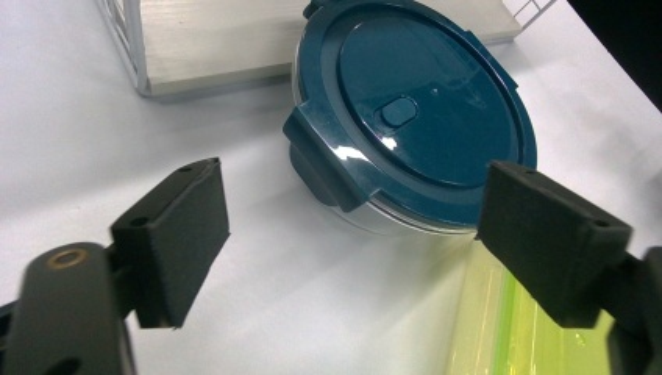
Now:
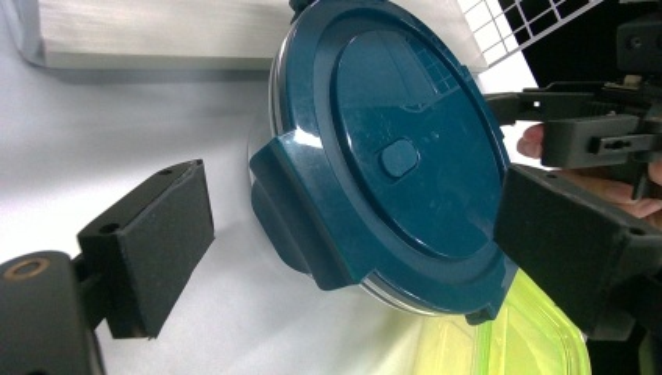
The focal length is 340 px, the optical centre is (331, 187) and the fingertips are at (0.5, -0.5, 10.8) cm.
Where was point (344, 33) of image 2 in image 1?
[347, 26]
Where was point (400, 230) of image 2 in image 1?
[404, 165]
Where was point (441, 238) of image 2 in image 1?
[444, 170]
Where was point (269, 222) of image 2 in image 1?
[305, 173]
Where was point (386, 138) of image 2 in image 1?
[387, 98]
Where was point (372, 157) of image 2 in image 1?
[373, 113]
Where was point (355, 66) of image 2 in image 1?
[357, 48]
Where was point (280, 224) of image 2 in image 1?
[312, 172]
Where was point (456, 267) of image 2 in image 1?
[463, 194]
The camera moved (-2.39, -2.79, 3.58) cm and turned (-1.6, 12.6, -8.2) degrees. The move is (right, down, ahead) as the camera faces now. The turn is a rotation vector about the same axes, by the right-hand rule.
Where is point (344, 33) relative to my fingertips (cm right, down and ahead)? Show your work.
Match in image 1: (347, 26)
Lens distortion: small
Corrected for the turn = (347, 26) rotated by (1.6, -12.6, 8.2) degrees = (296, 12)
Disparity in x = 296 - 344 = -48 px
Pixels from centre = 296 - 331 = -35 px
Depth = (focal length * move right - pixels from centre * move ahead) / disparity = (340 * (-2.39) - (-35) * 3.58) / (-48) = (-812.6 - (-125.3)) / (-48) = -687.3 / (-48) = 14.3 cm
Right of the camera = (x - centre x) * depth / focal length = (344 - 331) * 14.3 / 340 = 0.5 cm
Down from the camera = (y - centre y) * depth / focal length = (33 - 187) * 14.3 / 340 = -6.5 cm
From the fingertips = (right, down, depth) - fingertips = (0.5, -6.5, 14.3) - (0.5, -0.5, 10.8) = (0.0, -6.0, 3.5) cm
Between the fingers? no
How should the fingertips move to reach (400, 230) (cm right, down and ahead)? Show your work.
Match in image 1: (404, 165)
Lens distortion: small
Corrected for the turn = (404, 165) rotated by (1.6, -12.6, 8.2) degrees = (331, 161)
Disparity in x = 331 - 400 = -69 px
Pixels from centre = 331 - 331 = 0 px
Depth = (focal length * move right - pixels from centre * move ahead) / disparity = (340 * (-2.39) - 0 * 3.58) / (-69) = (-812.6 - 0) / (-69) = -812.6 / (-69) = 11.8 cm
Right of the camera = (x - centre x) * depth / focal length = (400 - 331) * 11.8 / 340 = 2.4 cm
Down from the camera = (y - centre y) * depth / focal length = (230 - 187) * 11.8 / 340 = 1.5 cm
From the fingertips = (right, down, depth) - fingertips = (2.4, 1.5, 11.8) - (0.5, -0.5, 10.8) = (1.9, 2.0, 1.0) cm
Between the fingers? no
